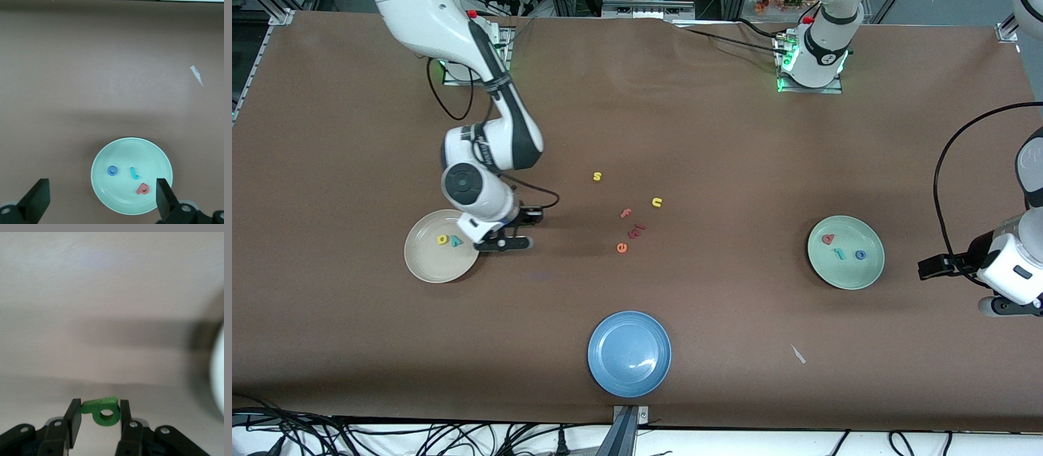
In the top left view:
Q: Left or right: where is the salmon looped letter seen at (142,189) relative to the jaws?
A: Right.
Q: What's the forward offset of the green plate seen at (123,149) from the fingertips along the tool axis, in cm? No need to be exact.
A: 29 centimetres.
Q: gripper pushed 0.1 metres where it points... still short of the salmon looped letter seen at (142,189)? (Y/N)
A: Y.
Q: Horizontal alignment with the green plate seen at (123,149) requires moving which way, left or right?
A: Right.
